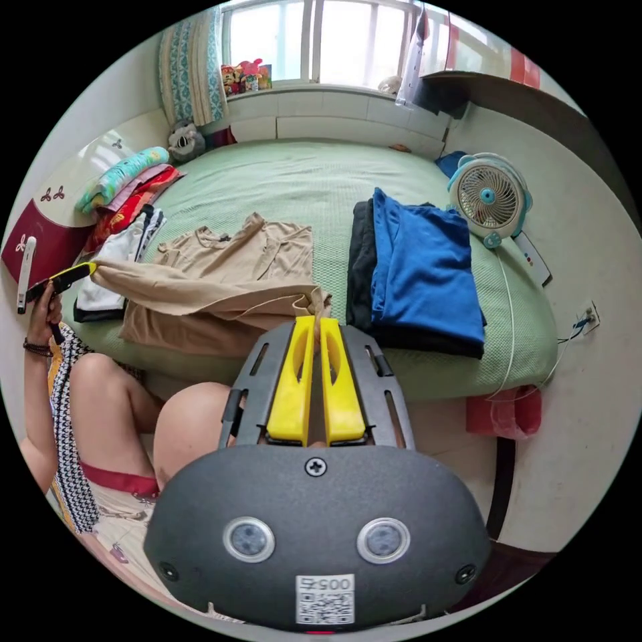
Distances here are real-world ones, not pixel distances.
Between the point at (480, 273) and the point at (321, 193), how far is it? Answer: Around 518 millimetres.
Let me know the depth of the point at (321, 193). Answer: Close to 499 millimetres.
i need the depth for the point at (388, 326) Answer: 258 millimetres, roughly.
